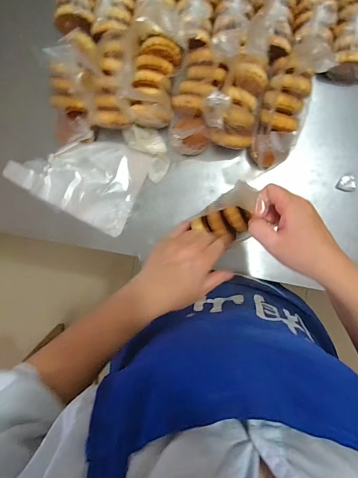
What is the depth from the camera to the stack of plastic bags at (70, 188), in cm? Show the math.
Edge pixels: (7, 163), (126, 224)
Real size across the line of sight: about 27.8 cm
Apparent size = sqrt((126 - 7)^2 + (224 - 163)^2) = 134 px
Focal length: about 300 px
Depth = focal length * real size / apparent size = 300 * 27.8 / 134 = 62.2 cm
